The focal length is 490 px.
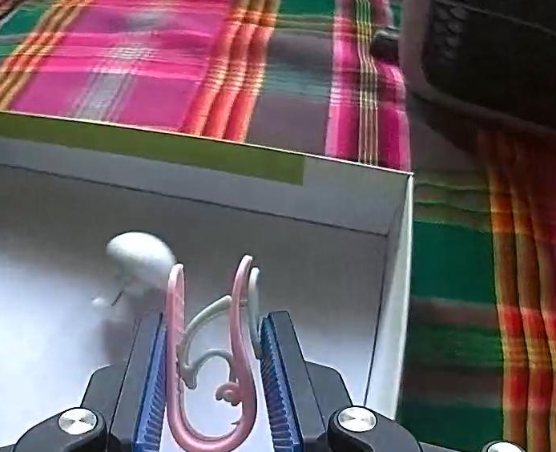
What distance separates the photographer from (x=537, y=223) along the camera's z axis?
19.5 cm

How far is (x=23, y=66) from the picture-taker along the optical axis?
25.2 centimetres

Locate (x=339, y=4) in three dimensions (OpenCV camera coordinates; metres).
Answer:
(0.044, -0.145, 0.303)

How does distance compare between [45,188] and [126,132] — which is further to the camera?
[45,188]

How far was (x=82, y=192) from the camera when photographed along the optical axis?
19.4 cm

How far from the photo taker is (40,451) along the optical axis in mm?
66

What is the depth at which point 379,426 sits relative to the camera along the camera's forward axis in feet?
0.26

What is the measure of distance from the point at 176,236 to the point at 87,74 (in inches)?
4.94

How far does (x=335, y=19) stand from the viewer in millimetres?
289

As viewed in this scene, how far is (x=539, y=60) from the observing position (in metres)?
0.19

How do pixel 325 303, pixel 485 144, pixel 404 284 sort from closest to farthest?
pixel 404 284
pixel 325 303
pixel 485 144

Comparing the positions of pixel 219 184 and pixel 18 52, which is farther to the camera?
pixel 18 52

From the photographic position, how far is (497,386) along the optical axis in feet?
0.50

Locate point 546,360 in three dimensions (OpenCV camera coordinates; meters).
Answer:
(0.100, 0.049, 0.158)

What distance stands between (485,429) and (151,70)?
0.23m

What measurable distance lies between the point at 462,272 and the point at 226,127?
0.398 feet

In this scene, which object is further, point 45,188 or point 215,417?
point 45,188

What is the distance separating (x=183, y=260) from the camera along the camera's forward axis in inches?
6.98

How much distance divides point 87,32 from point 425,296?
24.7cm

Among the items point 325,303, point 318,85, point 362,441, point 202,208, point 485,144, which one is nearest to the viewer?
point 362,441

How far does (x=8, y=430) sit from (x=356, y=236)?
5.59 inches

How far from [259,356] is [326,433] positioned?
0.04 meters

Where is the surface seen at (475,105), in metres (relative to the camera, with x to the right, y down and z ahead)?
(0.095, -0.055, 0.217)
